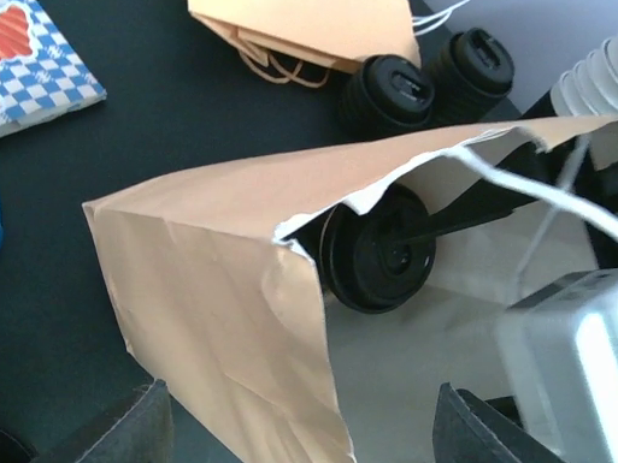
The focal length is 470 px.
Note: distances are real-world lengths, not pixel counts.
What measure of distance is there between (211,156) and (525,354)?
0.356 meters

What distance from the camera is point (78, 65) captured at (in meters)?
0.400

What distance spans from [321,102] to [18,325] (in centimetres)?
35.3

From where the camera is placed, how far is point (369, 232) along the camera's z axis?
0.958 ft

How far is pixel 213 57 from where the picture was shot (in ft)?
1.566

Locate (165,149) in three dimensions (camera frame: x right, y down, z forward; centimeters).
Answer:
(-12.5, -7.1, 41.2)

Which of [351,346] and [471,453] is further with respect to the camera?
[351,346]

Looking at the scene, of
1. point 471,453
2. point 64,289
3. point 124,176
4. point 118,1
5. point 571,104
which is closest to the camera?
point 471,453

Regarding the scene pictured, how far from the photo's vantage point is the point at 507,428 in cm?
7.1

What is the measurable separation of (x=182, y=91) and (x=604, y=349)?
417 millimetres

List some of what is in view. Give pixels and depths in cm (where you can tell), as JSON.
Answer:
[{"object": "white-lined brown paper bag", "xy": [216, 283]}, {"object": "black bench", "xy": [59, 259], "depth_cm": 33.9}]

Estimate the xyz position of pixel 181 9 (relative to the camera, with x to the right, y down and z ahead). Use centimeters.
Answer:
(-13.1, -22.7, 48.6)

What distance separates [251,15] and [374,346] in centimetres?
32.7

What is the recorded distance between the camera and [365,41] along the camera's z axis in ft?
1.696

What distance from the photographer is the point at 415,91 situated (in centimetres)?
48.9

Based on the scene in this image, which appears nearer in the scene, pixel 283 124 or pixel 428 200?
pixel 428 200

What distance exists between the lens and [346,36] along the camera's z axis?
1.659ft

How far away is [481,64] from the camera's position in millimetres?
495
